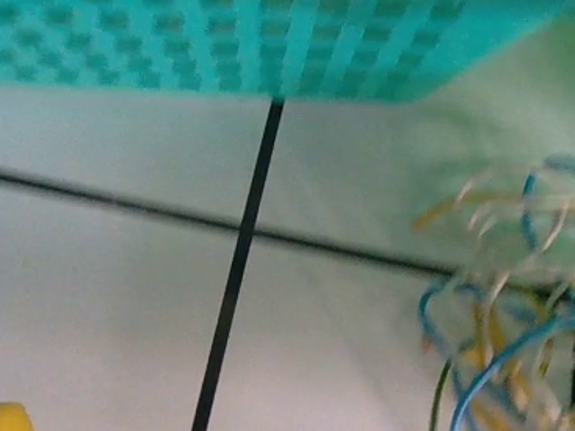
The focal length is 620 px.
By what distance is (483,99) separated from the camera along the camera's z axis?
192 millimetres

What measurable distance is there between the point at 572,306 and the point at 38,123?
16.3 cm

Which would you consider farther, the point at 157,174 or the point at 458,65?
the point at 157,174

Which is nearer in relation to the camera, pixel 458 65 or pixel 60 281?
pixel 458 65

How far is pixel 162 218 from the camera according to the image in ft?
0.578

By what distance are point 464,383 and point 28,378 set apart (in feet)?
0.374

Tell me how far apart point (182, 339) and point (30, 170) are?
0.064 m

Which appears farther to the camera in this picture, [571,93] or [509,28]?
[571,93]

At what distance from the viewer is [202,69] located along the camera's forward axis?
156 millimetres

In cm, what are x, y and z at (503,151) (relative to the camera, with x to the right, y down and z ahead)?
(6.7, -2.0, 18.7)

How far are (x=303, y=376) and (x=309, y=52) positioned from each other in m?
0.084

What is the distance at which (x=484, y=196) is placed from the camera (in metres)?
0.182

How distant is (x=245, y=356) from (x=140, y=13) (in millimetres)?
91

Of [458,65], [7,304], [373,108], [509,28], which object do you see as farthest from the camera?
[373,108]

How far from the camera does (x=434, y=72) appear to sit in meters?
0.152

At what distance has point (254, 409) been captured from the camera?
162 mm

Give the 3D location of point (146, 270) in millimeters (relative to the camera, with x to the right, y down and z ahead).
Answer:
(-38, 15, 172)

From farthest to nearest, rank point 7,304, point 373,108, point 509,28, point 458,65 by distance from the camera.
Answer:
point 373,108
point 7,304
point 458,65
point 509,28

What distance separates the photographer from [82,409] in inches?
6.32

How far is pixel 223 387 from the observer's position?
0.164 m

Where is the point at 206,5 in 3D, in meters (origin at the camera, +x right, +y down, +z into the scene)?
(-0.015, -0.038, 0.114)

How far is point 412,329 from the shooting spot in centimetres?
17.0

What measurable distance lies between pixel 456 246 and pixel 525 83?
6.1 cm
